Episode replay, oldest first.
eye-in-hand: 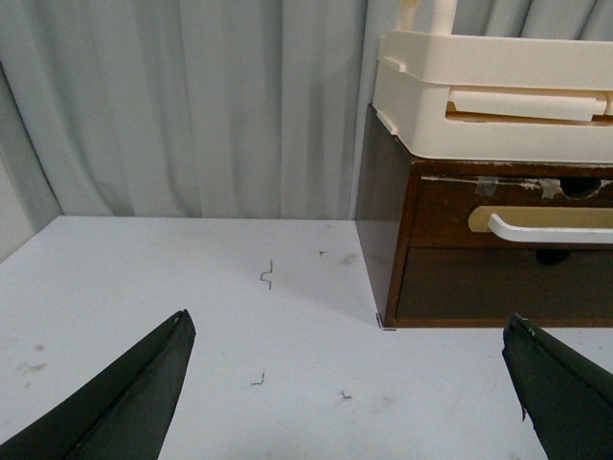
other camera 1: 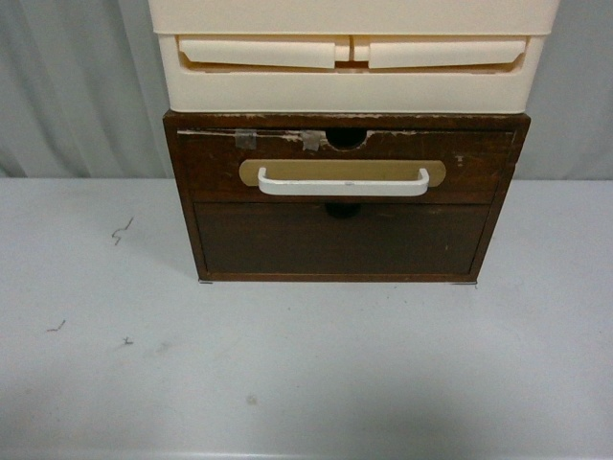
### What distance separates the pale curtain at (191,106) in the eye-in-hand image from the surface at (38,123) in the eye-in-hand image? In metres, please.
0.241

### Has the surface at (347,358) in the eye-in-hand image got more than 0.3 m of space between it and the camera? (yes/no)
yes

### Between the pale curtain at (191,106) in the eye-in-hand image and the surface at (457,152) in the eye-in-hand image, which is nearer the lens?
surface at (457,152) in the eye-in-hand image

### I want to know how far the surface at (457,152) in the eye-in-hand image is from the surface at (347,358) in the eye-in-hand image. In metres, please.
0.244

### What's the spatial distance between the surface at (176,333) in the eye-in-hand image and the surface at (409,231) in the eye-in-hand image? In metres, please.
0.336

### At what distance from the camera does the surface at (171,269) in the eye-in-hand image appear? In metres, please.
0.567

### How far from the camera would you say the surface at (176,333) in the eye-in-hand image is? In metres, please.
0.091

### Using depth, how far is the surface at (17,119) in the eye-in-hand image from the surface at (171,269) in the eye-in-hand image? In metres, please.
0.334

